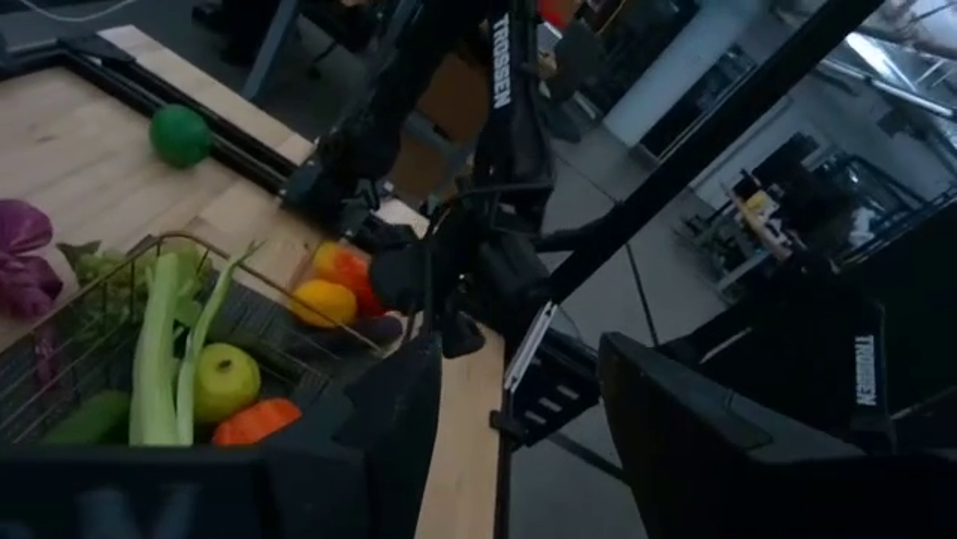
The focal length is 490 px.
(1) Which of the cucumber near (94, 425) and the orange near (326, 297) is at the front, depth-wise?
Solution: the cucumber
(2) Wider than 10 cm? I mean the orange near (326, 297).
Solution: no
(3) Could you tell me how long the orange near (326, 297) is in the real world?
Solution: approx. 8 cm
